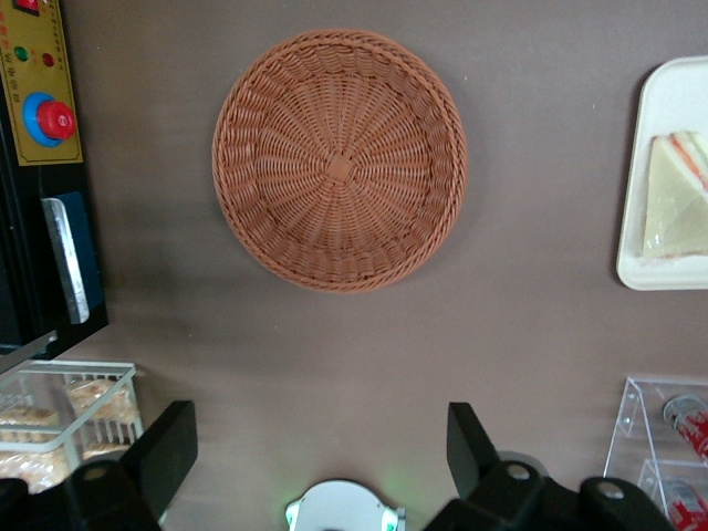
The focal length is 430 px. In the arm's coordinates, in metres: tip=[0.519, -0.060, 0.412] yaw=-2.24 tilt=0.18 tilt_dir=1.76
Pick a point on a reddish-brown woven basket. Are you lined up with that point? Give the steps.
Reddish-brown woven basket: at (340, 149)
Where the gripper would land: (382, 219)
Error right in the image: about -0.050 m
Error up in the image: about 0.086 m
Image right, in the arm's axes = (cos(yaw), sin(yaw)) = (cos(-2.24), sin(-2.24)) = (-0.620, -0.784)
Image up, in the arm's axes = (-sin(yaw), cos(yaw)) = (0.784, -0.620)
Move = error right * image right + error up * image up = -0.050 * (-0.620, -0.784) + 0.086 * (0.784, -0.620) = (0.098, -0.014) m
New position = tip + move = (0.519, -0.060) + (0.098, -0.014) = (0.617, -0.074) m
Distance to move = sqrt(0.098^2 + (-0.014)^2) = 0.099 m
Lined up (within 0.02 m)? 0.099 >= 0.02, so no
